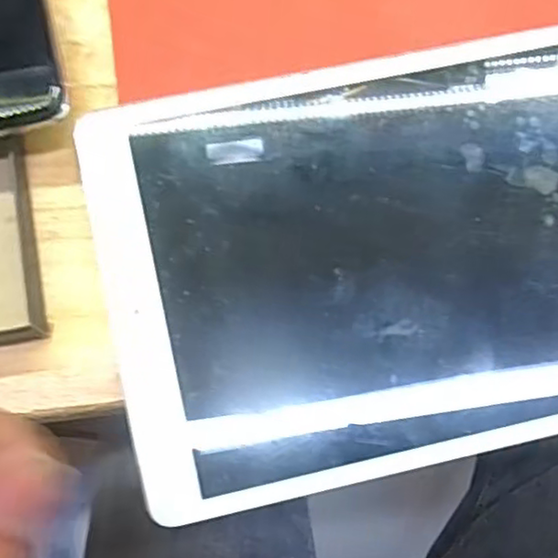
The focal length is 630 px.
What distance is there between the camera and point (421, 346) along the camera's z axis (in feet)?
0.808

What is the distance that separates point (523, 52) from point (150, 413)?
0.216m

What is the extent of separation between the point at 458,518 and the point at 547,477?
0.316 ft

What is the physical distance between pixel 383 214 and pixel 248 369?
84 millimetres

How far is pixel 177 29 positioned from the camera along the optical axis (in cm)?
30.6

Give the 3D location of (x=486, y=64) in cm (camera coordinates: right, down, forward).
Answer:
(9.0, -8.9, 27.6)

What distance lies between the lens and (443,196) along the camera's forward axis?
0.860 ft

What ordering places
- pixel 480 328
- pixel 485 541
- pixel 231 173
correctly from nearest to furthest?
pixel 480 328
pixel 231 173
pixel 485 541

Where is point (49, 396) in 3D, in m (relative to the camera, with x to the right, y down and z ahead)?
(-0.092, 0.050, 0.270)

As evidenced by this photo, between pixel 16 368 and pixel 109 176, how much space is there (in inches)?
3.44

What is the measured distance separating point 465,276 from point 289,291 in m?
0.072

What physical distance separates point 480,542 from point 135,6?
0.386 meters

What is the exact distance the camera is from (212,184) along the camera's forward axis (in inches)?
10.72

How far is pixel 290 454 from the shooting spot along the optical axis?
0.241 meters

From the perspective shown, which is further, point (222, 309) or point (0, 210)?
point (0, 210)

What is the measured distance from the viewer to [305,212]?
0.873 ft

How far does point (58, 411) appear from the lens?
27.0 cm

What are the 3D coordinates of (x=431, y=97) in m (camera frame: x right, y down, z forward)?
(0.066, -0.075, 0.276)

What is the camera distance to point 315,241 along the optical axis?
0.263 metres

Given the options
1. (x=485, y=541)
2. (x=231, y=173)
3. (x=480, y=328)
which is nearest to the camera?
(x=480, y=328)

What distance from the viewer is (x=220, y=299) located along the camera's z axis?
0.259 m

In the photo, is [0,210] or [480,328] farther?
[0,210]

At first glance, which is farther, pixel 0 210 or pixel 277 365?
pixel 0 210
